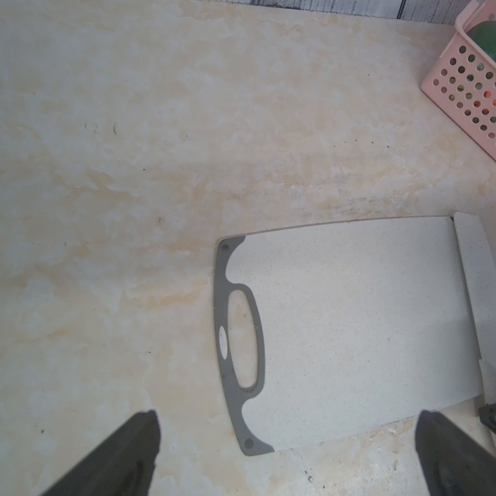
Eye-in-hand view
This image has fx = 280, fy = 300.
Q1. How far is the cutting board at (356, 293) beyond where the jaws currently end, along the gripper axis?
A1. Roughly 0.192 meters.

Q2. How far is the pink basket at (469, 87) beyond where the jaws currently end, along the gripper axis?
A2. Roughly 0.345 meters.

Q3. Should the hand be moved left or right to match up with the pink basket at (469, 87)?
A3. It's right for the pink basket at (469, 87).

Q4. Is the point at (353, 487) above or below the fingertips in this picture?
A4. In the picture, the point at (353, 487) is below the fingertips.

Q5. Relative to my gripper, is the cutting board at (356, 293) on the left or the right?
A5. right

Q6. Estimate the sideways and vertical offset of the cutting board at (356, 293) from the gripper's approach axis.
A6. Shift 0.090 meters right and 0.085 meters down.

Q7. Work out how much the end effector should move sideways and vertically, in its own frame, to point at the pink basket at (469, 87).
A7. You'd move 0.249 meters right and 0.108 meters up.

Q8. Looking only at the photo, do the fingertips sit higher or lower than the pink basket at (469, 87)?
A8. The fingertips are lower in the photo.

